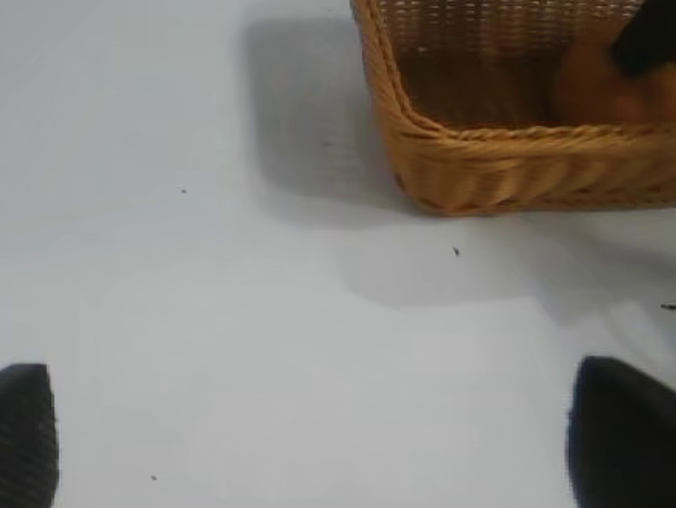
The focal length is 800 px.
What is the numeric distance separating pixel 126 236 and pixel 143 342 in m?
0.07

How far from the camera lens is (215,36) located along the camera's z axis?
0.57 m

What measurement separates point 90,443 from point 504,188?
25.0cm

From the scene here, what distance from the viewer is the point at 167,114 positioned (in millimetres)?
514

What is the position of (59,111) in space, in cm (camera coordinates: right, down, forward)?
(-17.6, -9.0, 50.5)

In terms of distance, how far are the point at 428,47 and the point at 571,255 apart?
18.8 cm

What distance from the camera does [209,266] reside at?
441 millimetres

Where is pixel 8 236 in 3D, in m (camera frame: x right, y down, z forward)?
(-0.181, -0.009, 0.441)

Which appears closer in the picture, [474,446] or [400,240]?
[474,446]

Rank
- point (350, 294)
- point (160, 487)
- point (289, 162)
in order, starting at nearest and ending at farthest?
point (160, 487) < point (350, 294) < point (289, 162)

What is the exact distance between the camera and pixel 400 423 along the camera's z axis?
0.39 m

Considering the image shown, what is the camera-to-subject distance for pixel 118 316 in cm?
41.6

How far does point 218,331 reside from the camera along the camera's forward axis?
416mm

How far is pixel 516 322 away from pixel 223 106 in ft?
0.77

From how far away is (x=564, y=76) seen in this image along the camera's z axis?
51.4 cm

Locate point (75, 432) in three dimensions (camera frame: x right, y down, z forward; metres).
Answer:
(-0.123, 0.084, 0.376)

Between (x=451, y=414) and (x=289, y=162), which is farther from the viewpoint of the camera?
(x=289, y=162)

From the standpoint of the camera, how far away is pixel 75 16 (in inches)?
22.26

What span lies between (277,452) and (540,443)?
0.13m

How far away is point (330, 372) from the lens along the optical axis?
1.335ft

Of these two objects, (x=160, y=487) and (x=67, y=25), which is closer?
(x=160, y=487)

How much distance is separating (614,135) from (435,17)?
18.6 centimetres

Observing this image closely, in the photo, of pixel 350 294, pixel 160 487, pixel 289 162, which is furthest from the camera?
pixel 289 162
